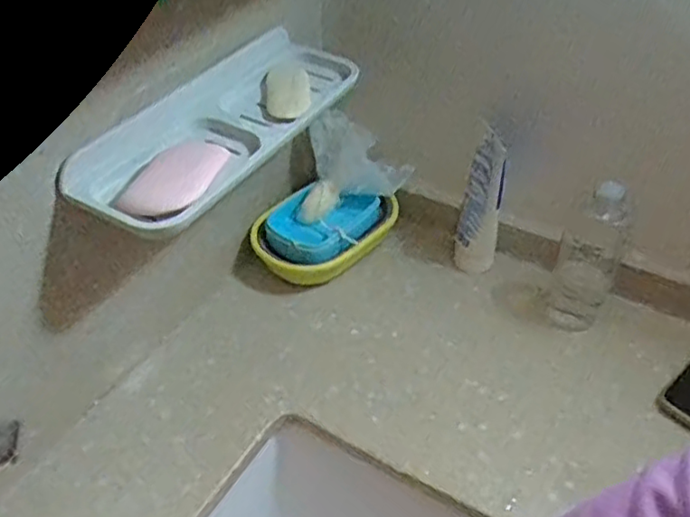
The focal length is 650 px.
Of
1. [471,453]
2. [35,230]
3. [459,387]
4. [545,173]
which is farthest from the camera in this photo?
[545,173]

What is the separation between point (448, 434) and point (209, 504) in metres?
0.187

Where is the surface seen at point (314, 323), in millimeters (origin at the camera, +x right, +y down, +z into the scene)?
(-28, 59, 592)

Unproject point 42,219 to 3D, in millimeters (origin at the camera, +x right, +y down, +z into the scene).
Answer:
(-196, -26, 419)

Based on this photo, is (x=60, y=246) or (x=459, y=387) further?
(x=459, y=387)

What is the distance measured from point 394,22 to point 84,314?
14.95 inches

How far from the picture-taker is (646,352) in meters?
0.557

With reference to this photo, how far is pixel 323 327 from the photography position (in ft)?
1.929

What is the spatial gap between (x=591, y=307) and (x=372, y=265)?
0.211 meters

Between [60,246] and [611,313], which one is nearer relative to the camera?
[60,246]

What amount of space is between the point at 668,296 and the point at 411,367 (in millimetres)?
244

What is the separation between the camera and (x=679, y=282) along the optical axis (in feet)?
1.858

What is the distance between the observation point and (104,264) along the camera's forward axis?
48.6cm

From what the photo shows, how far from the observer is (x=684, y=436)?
0.493m

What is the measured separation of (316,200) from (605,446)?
1.101ft

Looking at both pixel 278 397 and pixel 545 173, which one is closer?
pixel 278 397

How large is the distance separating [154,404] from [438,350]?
0.246 m

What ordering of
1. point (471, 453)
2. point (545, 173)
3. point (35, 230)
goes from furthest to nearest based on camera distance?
point (545, 173) > point (471, 453) > point (35, 230)

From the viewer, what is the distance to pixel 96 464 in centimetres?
48.8

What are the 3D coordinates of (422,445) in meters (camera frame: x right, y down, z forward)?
(0.060, 0.145, 0.501)

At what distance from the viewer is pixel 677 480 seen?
0.270 meters

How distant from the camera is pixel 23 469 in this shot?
0.475 metres

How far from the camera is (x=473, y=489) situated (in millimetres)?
470
